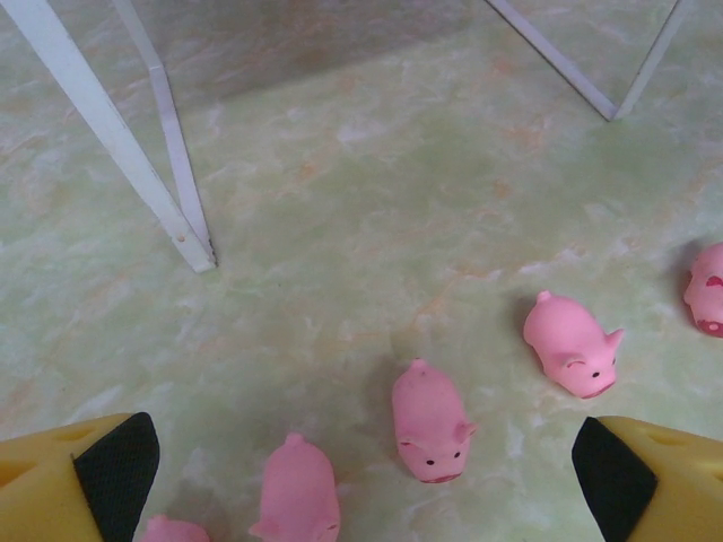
From where the picture was taken, the surface at (246, 382) is about 21.7 cm away.
In camera coordinates, the surface at (302, 182) has a depth of 28.1 cm.
Relative to the camera, the surface at (643, 498) sits at a depth of 7.3 cm.
The estimated depth of the surface at (343, 246) from the camera is 25.5 cm.
The distance separating the surface at (333, 75) and the surface at (246, 382) is roughly 23.7 cm.
Between the surface at (643, 280) and the surface at (333, 75), the more distant from the lens is the surface at (333, 75).
